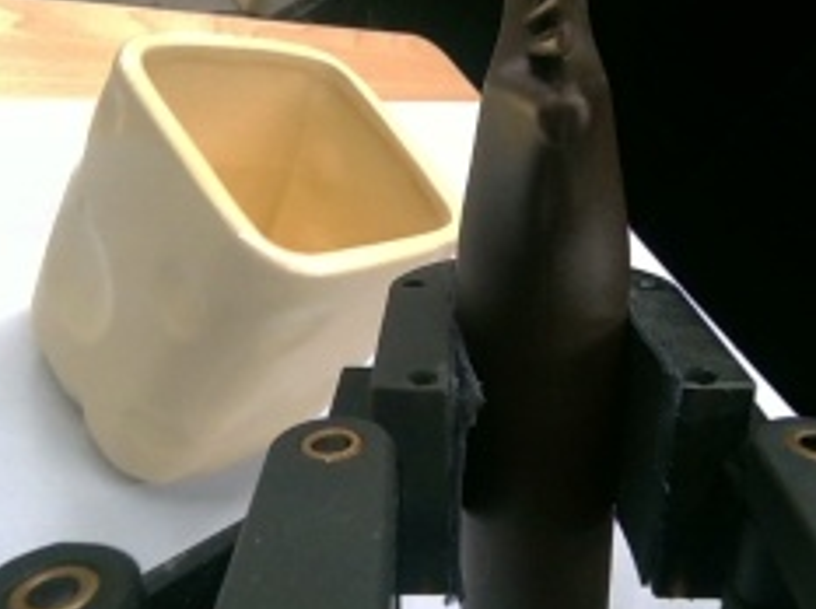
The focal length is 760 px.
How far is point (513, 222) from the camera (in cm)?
8.5
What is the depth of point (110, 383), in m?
0.21
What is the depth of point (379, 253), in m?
0.19
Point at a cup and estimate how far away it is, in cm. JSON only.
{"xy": [183, 337], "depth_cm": 18.9}
